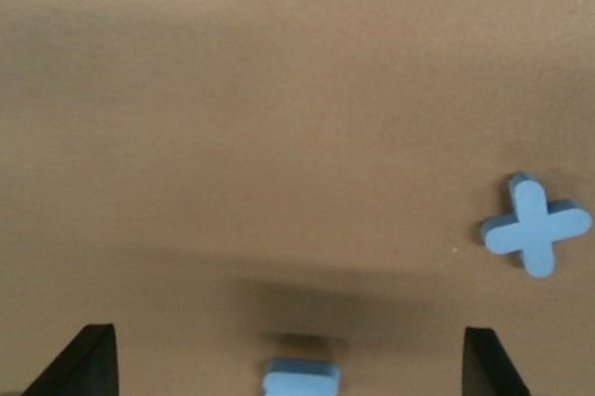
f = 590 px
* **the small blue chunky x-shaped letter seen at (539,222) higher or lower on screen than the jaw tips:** Higher.
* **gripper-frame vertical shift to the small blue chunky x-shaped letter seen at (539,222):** Up by 3.8 cm.
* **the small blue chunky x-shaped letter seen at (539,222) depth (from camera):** 16.7 cm.
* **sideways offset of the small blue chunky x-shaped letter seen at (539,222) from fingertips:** Right by 7.1 cm.
